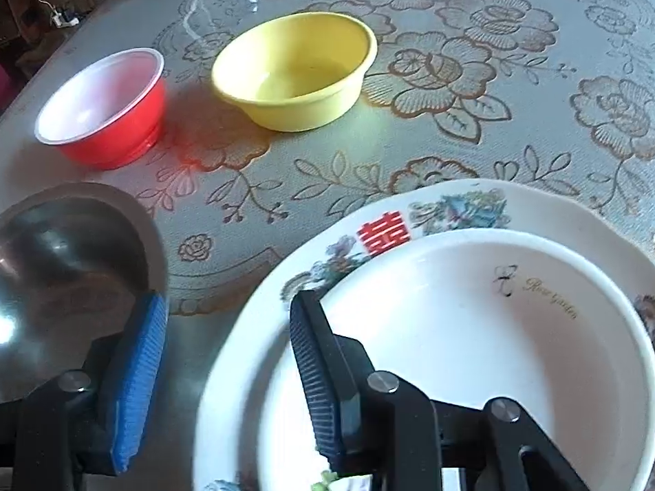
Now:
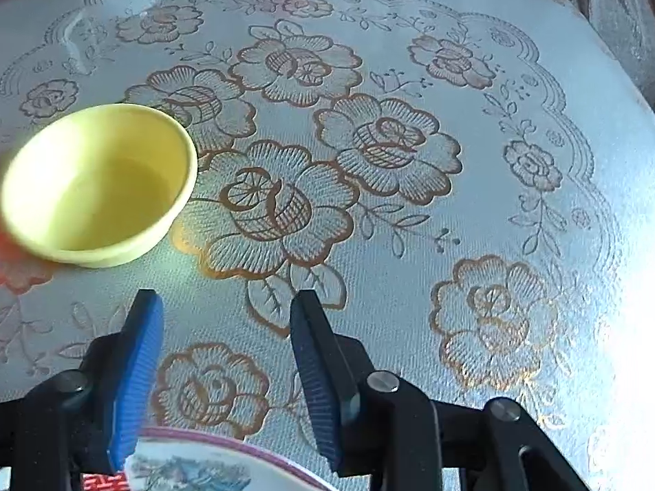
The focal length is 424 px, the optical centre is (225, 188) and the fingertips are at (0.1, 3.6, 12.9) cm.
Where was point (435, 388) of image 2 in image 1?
[601, 161]
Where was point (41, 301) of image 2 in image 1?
[263, 167]
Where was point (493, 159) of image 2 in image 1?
[580, 19]
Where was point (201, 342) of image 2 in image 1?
[416, 159]
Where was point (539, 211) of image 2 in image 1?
[626, 47]
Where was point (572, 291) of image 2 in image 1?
out of view
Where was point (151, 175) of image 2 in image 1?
[331, 63]
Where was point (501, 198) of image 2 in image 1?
[595, 41]
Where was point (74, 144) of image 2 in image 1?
[262, 49]
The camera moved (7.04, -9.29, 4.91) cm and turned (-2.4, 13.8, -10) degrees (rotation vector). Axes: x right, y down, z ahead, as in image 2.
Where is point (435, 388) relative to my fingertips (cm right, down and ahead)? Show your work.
Match in image 1: (601, 161)
Lens distortion: too large to triangulate
Estimated depth: about 18.2 cm
Right of the camera: about 10.9 cm
Down from the camera: about 10.3 cm
From the fingertips = (right, down, depth) - fingertips = (10.9, 10.3, 18.2) - (0.1, 3.6, 12.9) = (10.8, 6.7, 5.3) cm
Between the fingers? no
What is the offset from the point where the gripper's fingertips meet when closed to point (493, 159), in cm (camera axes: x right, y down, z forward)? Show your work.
Match in image 1: (580, 19)
Lens distortion: too large to triangulate
Estimated depth: about 28.1 cm
Right of the camera: about 20.8 cm
Down from the camera: about -2.3 cm
From the fingertips = (right, down, depth) - fingertips = (20.8, -2.3, 28.1) - (0.1, 3.6, 12.9) = (20.7, -5.9, 15.2) cm
Between the fingers? no
